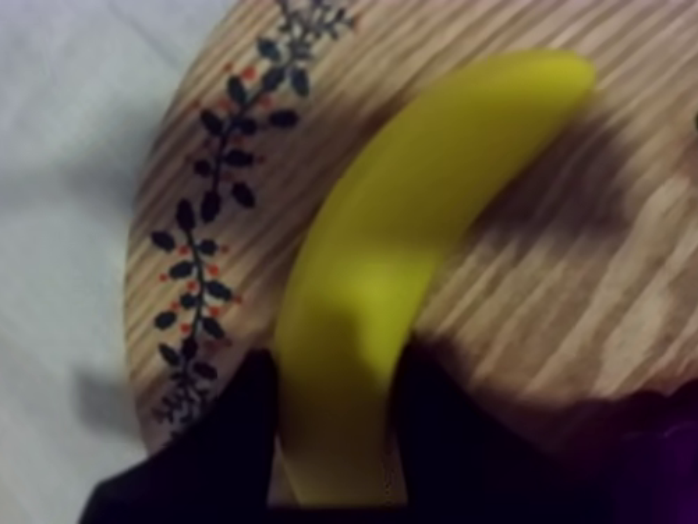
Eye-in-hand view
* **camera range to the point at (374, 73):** 14.0 cm
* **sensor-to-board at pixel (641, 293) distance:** 14.8 cm
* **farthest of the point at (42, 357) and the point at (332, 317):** the point at (42, 357)
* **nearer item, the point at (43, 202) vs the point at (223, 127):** the point at (223, 127)
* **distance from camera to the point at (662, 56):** 13.4 cm
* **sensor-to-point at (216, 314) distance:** 15.2 cm
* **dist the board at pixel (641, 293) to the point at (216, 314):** 12.8 cm
